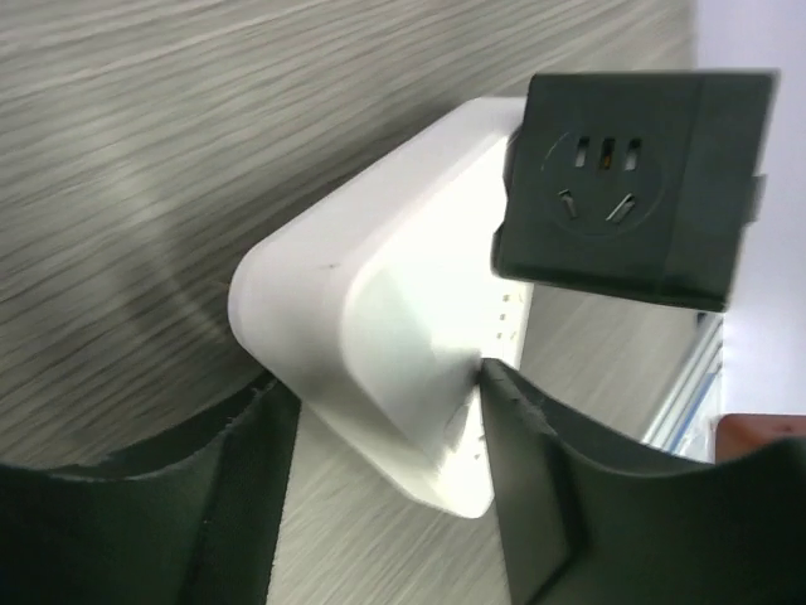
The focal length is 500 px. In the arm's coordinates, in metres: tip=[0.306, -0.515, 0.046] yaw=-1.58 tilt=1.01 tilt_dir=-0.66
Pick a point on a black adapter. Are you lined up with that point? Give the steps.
Black adapter: at (635, 187)
Going straight down, the gripper lands at: (393, 365)
Offset right in the image ~ 0.028 m
Offset up in the image ~ 0.050 m
Image right, in the arm's axes = (cos(yaw), sin(yaw)) = (cos(-1.58), sin(-1.58)) = (-0.009, -1.000)
Image up, in the arm's axes = (-sin(yaw), cos(yaw)) = (1.000, -0.009)
Move = offset right * image right + offset up * image up = 0.028 * (-0.009, -1.000) + 0.050 * (1.000, -0.009) = (0.050, -0.028) m
Target = tip + move = (0.306, -0.515) + (0.050, -0.028) = (0.356, -0.543) m
Length of the move = sqrt(0.050**2 + (-0.028)**2) = 0.057 m
Lined up (within 0.02 m)? 0.057 >= 0.02, so no
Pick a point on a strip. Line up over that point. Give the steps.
Strip: at (378, 334)
Going straight down, the gripper lands at: (393, 365)
Offset right in the image ~ -0.030 m
Offset up in the image ~ 0.018 m
Image right, in the arm's axes = (cos(yaw), sin(yaw)) = (cos(-1.58), sin(-1.58)) = (-0.009, -1.000)
Image up, in the arm's axes = (-sin(yaw), cos(yaw)) = (1.000, -0.009)
Move = offset right * image right + offset up * image up = -0.030 * (-0.009, -1.000) + 0.018 * (1.000, -0.009) = (0.018, 0.030) m
Target = tip + move = (0.306, -0.515) + (0.018, 0.030) = (0.324, -0.485) m
Length of the move = sqrt(0.018**2 + 0.030**2) = 0.035 m
Already lined up (within 0.02 m)? 0.035 >= 0.02, so no
